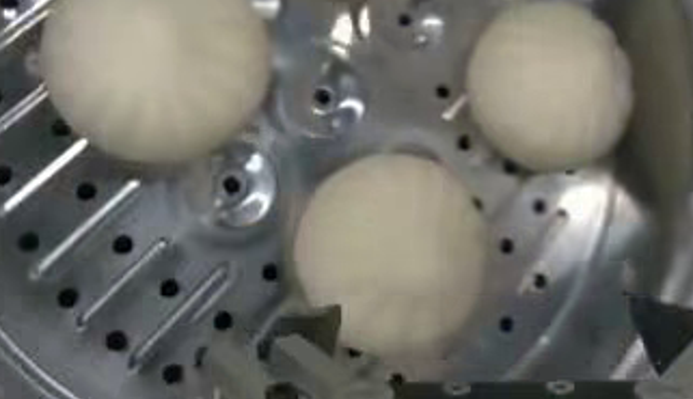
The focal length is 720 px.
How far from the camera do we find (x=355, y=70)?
0.290m

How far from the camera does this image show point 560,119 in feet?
0.882

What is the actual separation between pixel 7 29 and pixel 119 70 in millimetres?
65

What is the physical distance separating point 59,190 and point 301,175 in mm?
85

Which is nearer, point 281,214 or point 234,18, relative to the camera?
point 234,18

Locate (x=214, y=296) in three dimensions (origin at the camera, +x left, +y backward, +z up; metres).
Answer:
(0.047, -0.280, -0.036)

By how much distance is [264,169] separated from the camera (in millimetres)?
283

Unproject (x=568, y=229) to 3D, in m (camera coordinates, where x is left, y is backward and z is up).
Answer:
(-0.095, -0.296, -0.013)

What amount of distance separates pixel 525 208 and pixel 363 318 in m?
0.088

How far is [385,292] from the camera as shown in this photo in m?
0.255

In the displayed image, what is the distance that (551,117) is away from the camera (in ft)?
0.883

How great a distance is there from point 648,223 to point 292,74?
155 millimetres

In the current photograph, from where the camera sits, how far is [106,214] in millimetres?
276

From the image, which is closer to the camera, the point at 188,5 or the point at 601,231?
the point at 188,5

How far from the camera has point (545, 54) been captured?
0.879ft

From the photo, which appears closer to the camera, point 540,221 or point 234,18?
point 234,18

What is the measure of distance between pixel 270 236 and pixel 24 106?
98 millimetres

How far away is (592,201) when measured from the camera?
0.970 ft

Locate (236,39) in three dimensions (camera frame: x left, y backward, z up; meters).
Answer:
(0.036, -0.247, 0.054)

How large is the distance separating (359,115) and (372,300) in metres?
0.077

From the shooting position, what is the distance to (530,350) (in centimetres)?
29.6
